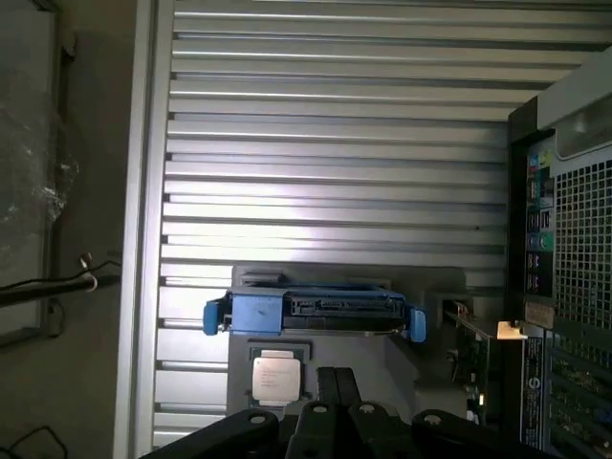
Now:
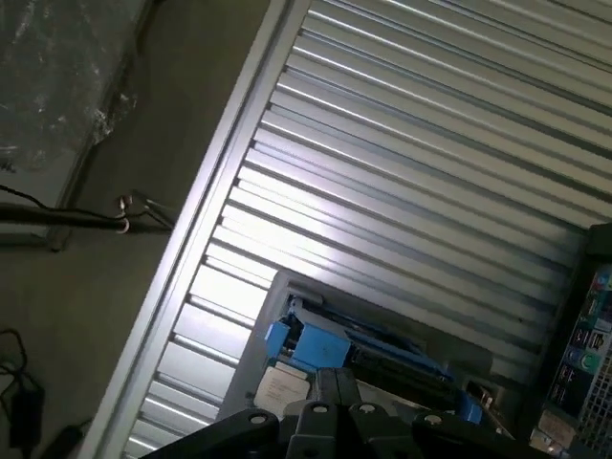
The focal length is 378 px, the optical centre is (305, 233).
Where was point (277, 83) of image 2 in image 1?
[170, 91]
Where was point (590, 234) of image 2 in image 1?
[510, 124]
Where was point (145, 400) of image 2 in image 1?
[154, 433]
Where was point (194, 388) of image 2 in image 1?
[197, 406]
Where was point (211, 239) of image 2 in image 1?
[162, 259]
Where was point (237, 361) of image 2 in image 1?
[226, 365]
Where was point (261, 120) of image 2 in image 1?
[168, 132]
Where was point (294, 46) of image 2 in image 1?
[173, 51]
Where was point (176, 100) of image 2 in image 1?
[117, 152]
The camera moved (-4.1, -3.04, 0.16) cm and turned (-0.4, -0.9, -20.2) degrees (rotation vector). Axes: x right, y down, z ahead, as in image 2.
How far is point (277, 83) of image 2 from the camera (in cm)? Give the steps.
In image 1: (170, 91)
Lens distortion: small
Without the rotation = (170, 91) rotated by (0.4, 0.9, 20.2) degrees = (234, 52)
Shift in x = 234 − 277 = -43 px
Pixels from centre = 234 − 305 = -71 px
Depth = (focal length × move right − pixels from centre × move ahead) ÷ shift = (378 × (-4.1) − (-71) × 0.16) ÷ (-43) = (-1549.8 − (-11.36)) ÷ (-43) = -1538.44 ÷ (-43) = 35.8 cm
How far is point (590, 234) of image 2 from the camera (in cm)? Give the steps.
In image 1: (510, 124)
Lens distortion: small
Without the rotation = (510, 124) rotated by (0.4, 0.9, 20.2) degrees = (544, 200)
Shift in x = 544 − 590 = -46 px
Pixels from centre = 544 − 305 = 239 px
Depth = (focal length × move right − pixels from centre × move ahead) ÷ shift = (378 × (-4.1) − 239 × 0.16) ÷ (-46) = (-1549.8 − 38.24) ÷ (-46) = -1588.04 ÷ (-46) = 34.5 cm
